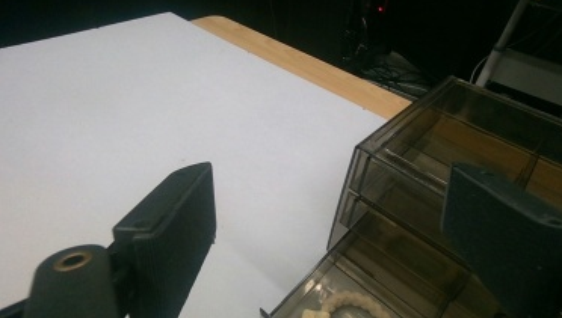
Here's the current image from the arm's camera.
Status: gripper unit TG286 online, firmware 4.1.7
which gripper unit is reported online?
The gripper unit online is TG286.

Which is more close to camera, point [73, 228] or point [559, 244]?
Point [559, 244].

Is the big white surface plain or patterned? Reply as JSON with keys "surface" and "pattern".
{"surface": "white", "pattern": "plain"}

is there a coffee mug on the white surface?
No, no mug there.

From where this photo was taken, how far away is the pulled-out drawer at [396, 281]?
0.21 m.

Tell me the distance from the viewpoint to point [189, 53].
0.47 m.

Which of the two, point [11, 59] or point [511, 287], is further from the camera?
Point [11, 59].

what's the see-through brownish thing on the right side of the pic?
It's a smoky, translucent plastic drawer box.

